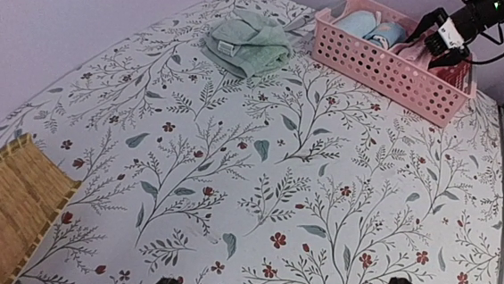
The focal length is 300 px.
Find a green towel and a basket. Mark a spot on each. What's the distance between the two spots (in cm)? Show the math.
Green towel: pixel (251, 45), depth ≈ 45.2 cm
Basket: pixel (437, 93), depth ≈ 43.5 cm
Gap in the image plane ≈ 30.2 cm
Depth gap = 45.2 − 43.5 = 1.7 cm
Distance = √(gap in the image plane² + depth gap²) = √(30.2² + 1.7²) = 30.2 cm
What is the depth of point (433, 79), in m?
0.426
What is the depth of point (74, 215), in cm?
27.0
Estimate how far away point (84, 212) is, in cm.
27.6
